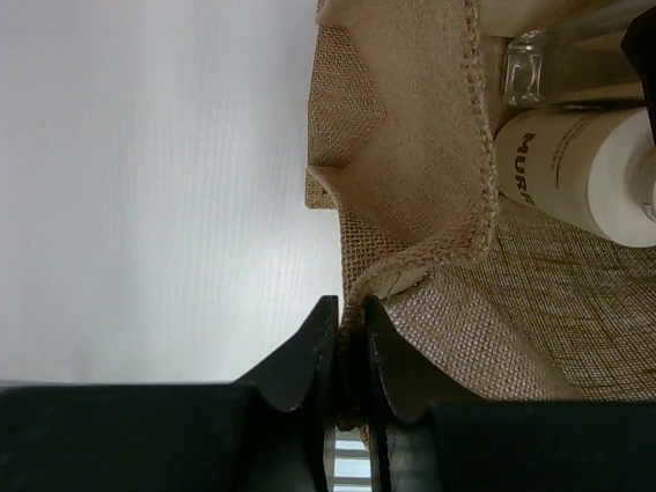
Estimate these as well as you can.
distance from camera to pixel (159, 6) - 300mm.
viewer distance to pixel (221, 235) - 345mm.
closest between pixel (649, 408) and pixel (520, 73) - Pixel (649, 408).
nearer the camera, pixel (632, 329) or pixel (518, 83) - Pixel (632, 329).
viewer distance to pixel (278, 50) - 310mm.
